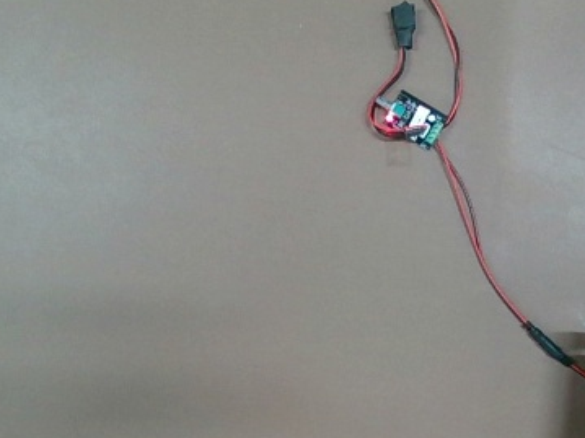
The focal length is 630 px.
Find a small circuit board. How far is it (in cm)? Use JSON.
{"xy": [409, 114], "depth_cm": 56.8}
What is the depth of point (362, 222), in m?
0.589
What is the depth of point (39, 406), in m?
0.608
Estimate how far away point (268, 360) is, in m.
0.604
